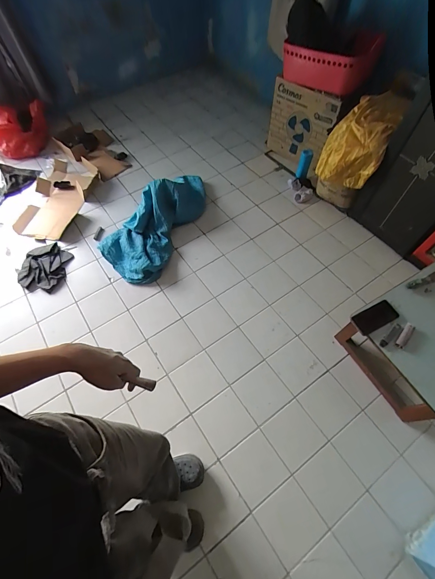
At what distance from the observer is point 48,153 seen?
2116mm

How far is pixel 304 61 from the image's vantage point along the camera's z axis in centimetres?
159.2

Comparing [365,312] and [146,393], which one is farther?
[146,393]

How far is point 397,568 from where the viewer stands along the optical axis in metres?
0.961

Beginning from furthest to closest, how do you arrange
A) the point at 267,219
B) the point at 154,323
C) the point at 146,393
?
the point at 267,219 → the point at 154,323 → the point at 146,393

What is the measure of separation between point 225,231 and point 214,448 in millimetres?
1151

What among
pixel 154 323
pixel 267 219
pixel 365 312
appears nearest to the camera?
pixel 365 312

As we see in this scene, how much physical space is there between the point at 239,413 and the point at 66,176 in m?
1.972

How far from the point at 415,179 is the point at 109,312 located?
163.7cm

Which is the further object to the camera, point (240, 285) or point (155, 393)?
point (240, 285)

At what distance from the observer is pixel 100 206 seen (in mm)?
1905

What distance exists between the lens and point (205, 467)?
1.097m

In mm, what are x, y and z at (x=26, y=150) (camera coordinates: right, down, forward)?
(-1417, -1035, 2122)

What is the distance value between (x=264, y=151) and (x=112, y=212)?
1205 mm

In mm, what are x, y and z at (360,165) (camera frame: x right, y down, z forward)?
(726, -634, 1454)

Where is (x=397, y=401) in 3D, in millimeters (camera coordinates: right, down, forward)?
(740, 462, 1176)

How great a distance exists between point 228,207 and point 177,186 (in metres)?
0.340

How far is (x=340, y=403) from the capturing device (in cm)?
119.9

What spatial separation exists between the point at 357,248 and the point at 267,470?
121.4cm

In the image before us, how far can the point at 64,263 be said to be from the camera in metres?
1.619

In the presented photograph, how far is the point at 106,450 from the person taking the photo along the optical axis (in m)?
0.443

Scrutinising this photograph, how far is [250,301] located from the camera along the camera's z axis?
145.9 centimetres

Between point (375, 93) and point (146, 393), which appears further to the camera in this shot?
point (375, 93)
